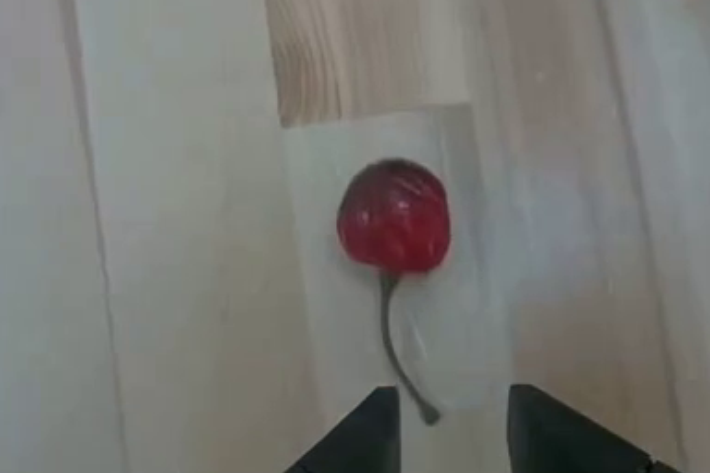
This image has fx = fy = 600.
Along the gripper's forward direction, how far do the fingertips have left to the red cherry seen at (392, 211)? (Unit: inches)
1.0
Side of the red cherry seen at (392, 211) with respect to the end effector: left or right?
left
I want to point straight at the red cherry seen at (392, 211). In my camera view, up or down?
up
